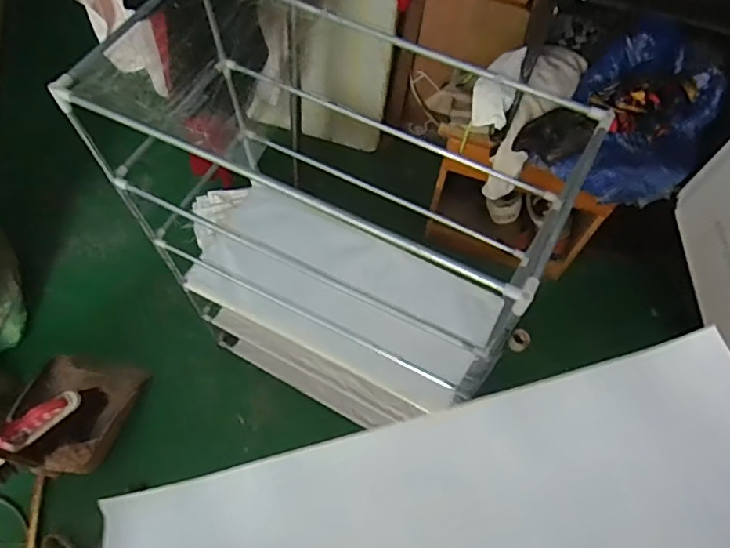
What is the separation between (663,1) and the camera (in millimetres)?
803

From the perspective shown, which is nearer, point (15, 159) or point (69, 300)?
point (69, 300)

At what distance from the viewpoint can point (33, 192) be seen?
2.012 metres

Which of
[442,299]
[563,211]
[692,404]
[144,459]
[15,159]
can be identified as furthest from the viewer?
[15,159]

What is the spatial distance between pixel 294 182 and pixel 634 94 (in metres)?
0.906

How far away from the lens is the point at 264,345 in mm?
1287

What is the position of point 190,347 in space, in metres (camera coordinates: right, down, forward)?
(-0.510, 0.216, 1.646)

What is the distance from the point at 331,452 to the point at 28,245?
1.819m

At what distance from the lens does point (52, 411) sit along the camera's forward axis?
1.147m

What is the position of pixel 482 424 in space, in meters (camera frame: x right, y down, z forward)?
(0.117, 0.150, 0.556)

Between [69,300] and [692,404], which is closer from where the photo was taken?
[692,404]

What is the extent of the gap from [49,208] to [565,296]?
181.0 centimetres

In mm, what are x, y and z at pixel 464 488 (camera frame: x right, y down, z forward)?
(96, 207, 540)

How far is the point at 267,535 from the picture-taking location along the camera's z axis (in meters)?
0.501

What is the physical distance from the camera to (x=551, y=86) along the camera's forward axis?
3.482 feet

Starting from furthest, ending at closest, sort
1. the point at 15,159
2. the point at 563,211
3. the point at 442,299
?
the point at 15,159, the point at 442,299, the point at 563,211

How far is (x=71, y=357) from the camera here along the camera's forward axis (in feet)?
4.854

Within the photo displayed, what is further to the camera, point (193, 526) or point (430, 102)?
point (430, 102)

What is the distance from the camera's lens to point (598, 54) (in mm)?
1133

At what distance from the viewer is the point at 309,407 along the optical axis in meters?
1.496

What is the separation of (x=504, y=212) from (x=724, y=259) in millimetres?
555

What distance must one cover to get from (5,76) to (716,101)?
7.290ft

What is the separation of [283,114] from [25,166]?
1.116m
